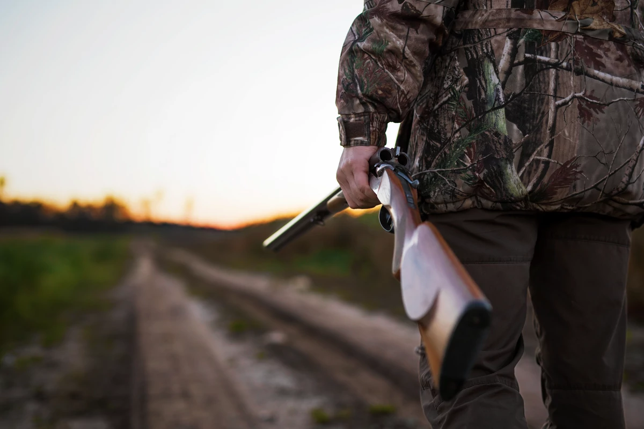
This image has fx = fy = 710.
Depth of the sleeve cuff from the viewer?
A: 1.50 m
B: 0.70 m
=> A
